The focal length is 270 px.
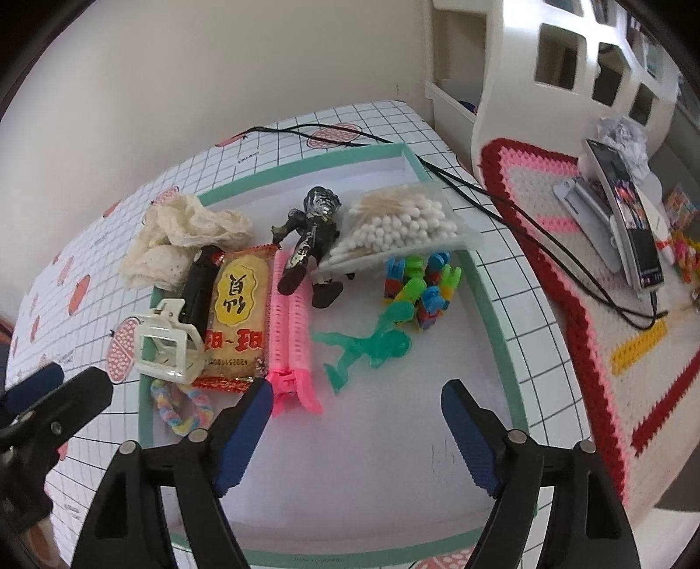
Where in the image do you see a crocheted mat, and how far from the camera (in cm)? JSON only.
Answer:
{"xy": [569, 245], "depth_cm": 19.0}

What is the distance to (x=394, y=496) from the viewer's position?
0.12 metres

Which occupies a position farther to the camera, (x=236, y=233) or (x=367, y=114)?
(x=367, y=114)

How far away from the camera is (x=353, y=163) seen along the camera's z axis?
223mm

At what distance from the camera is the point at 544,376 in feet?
0.46

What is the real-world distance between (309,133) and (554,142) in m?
0.30

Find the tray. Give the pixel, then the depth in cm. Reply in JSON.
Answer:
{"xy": [490, 317], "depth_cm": 13.5}

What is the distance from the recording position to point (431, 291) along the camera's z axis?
13.2 cm

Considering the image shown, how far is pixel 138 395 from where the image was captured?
134mm

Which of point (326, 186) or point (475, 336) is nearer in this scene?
point (475, 336)

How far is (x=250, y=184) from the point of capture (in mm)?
223

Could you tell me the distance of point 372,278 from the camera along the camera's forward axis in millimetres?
183

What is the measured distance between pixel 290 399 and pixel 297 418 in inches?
0.49

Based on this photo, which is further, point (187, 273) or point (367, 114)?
point (367, 114)

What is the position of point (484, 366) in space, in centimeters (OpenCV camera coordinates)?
(7.7, 3.4, 14.5)

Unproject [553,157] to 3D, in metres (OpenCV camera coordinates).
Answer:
(0.224, -0.171, 0.206)

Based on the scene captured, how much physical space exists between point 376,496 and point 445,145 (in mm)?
328

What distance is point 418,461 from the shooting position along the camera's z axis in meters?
0.13

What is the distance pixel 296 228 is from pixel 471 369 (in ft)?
0.47
